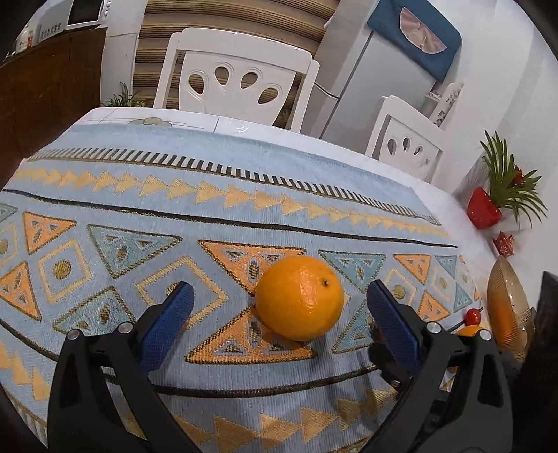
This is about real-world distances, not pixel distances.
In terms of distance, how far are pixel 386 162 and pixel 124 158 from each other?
627 millimetres

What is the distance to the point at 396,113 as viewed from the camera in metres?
0.47

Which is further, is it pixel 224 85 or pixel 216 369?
pixel 224 85

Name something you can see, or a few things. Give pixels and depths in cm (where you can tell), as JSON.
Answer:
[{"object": "orange", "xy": [299, 298], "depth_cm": 10.7}, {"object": "green plant", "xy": [504, 183]}, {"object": "patterned tablecloth", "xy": [209, 181], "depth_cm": 19.4}, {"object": "amber glass bowl", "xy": [506, 307]}]

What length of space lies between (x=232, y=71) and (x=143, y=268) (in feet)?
1.51

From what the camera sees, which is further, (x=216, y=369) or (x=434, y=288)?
(x=434, y=288)

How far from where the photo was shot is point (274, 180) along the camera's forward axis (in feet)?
0.77

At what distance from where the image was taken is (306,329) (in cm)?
10.8

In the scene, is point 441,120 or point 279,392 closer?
point 279,392

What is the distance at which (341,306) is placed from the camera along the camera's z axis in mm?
118

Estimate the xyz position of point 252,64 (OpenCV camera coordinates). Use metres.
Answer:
(-0.061, -0.361, 0.392)

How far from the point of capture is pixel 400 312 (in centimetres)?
7.8

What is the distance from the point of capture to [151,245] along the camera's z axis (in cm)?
13.7

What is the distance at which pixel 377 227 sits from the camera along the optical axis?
9.36 inches

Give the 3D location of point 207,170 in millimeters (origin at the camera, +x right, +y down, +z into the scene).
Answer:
(-72, -53, 204)

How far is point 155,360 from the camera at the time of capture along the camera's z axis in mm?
62

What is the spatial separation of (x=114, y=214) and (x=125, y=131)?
164 mm

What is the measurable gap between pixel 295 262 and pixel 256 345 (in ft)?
0.20
